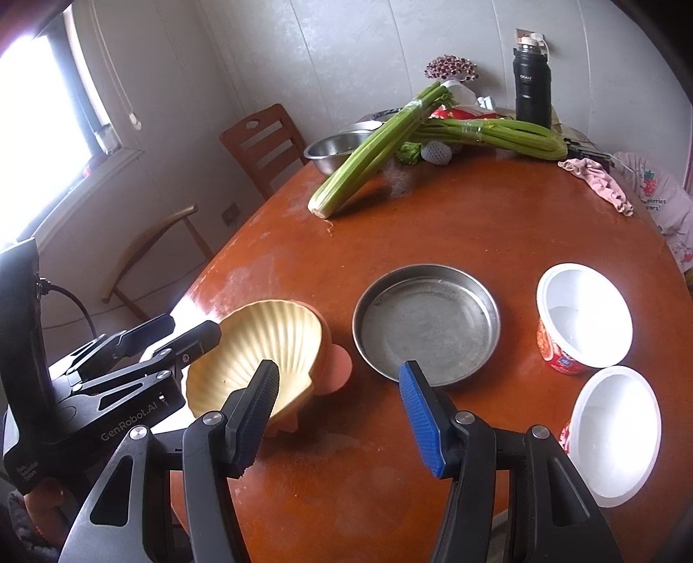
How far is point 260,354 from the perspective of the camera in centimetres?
26.1

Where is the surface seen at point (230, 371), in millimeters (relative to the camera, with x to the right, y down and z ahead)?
(-117, 79, 256)

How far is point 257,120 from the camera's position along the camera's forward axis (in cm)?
97.6

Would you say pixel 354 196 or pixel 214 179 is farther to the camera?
pixel 214 179

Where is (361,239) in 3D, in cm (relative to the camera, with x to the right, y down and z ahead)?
(2.7, -7.9, 36.4)

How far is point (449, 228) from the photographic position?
0.336m

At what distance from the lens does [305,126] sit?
1.118m

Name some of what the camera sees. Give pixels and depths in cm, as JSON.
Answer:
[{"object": "yellow shell-shaped plate", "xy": [263, 342], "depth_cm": 26.9}, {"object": "round shallow metal pan", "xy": [425, 323], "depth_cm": 25.3}, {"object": "smaller orange plate", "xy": [341, 361], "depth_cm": 22.1}]

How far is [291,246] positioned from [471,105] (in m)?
0.556

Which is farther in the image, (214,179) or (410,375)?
(214,179)

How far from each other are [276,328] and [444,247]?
223 millimetres

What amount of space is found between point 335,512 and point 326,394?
0.103m

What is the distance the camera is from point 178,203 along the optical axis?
93.4 centimetres

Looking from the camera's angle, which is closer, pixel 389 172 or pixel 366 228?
pixel 366 228

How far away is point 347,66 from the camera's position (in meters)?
0.809

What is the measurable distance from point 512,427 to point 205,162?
1350 millimetres

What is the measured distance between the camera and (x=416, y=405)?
0.304 feet

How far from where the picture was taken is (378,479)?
173 mm
